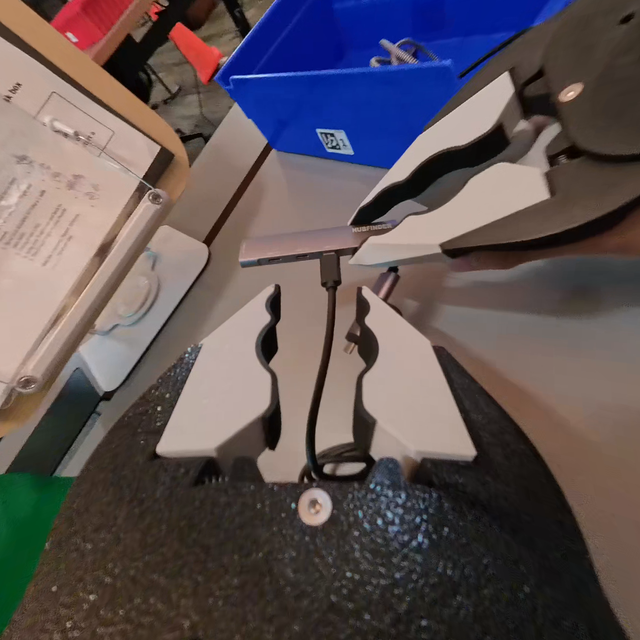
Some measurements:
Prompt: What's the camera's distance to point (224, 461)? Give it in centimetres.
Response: I'd say 6.4 centimetres.

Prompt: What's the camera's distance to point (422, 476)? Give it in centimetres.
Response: I'd say 6.3 centimetres.

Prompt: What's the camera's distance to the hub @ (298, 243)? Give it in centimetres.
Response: I'd say 17.9 centimetres.

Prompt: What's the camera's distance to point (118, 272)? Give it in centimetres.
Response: I'd say 25.3 centimetres.

